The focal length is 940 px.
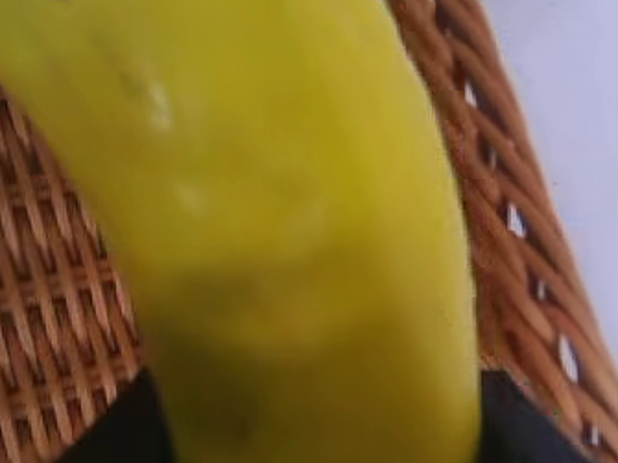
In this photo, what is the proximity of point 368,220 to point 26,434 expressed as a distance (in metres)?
0.13

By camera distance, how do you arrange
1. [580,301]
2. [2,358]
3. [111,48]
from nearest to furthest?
[111,48]
[580,301]
[2,358]

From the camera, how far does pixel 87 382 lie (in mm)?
196

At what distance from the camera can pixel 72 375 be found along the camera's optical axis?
19.6 cm

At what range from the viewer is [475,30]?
0.15 metres

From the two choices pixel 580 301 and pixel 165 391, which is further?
pixel 580 301

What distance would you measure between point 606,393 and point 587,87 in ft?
0.40

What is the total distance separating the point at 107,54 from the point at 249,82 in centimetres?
1.3

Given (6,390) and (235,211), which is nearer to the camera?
(235,211)

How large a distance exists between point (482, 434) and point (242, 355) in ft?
0.09

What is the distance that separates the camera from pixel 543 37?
0.25 metres

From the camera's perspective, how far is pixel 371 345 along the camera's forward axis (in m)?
0.09

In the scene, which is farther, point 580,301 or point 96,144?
point 580,301

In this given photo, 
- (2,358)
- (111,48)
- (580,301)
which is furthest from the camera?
(2,358)

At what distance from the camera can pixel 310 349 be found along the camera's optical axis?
9.4cm

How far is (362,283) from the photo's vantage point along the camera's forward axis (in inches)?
3.64

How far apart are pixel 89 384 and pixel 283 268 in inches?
4.59

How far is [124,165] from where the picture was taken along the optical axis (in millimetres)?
91

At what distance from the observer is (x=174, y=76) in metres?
0.09

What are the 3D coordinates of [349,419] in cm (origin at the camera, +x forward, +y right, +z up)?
(9.6, 0.4, -1.9)

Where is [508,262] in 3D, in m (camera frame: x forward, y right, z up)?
(0.154, 0.032, -0.005)

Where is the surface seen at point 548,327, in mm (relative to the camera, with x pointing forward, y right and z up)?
(153, 39, -15)
